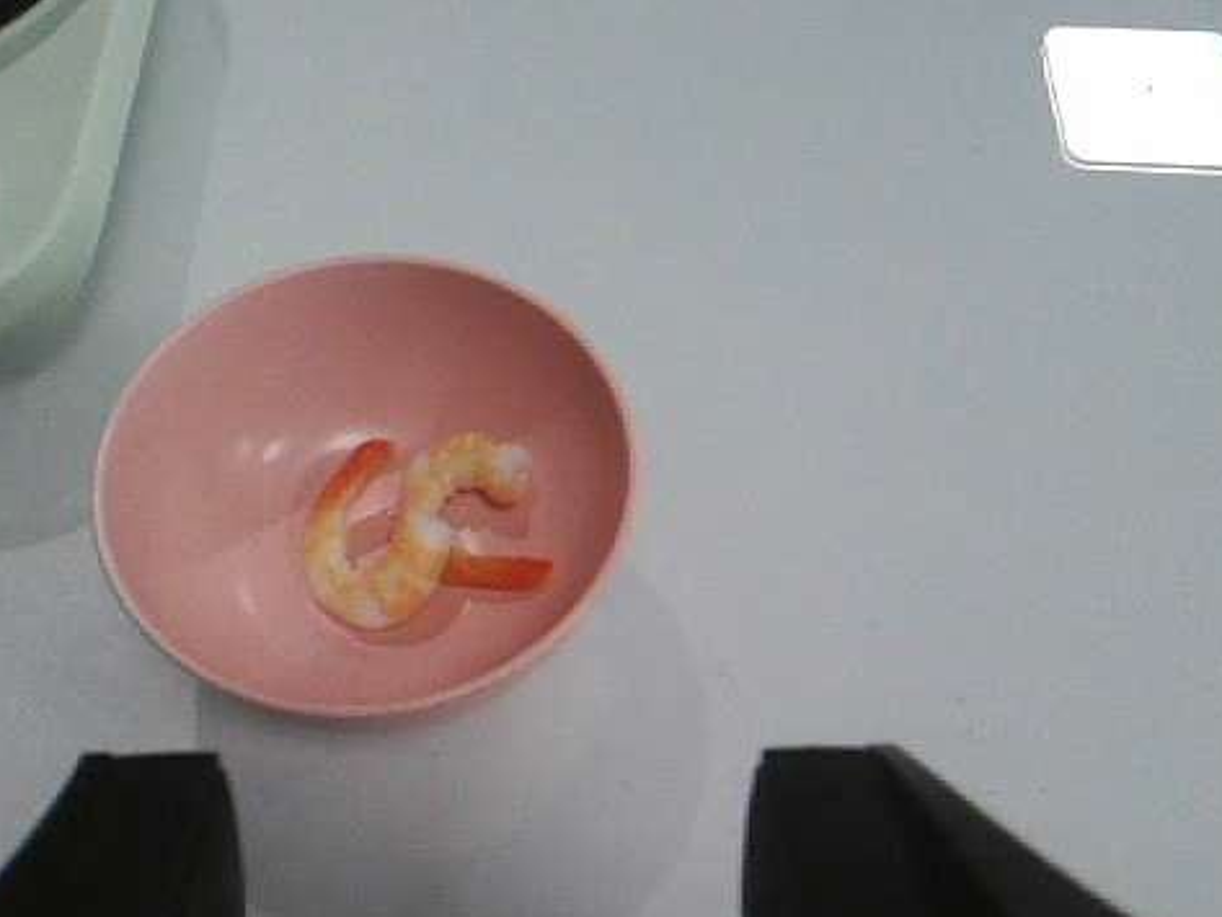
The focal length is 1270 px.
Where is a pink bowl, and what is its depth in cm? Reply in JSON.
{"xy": [324, 357], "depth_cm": 36.0}
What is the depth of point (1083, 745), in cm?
33.4
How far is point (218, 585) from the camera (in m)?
0.342
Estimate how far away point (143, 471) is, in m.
0.326
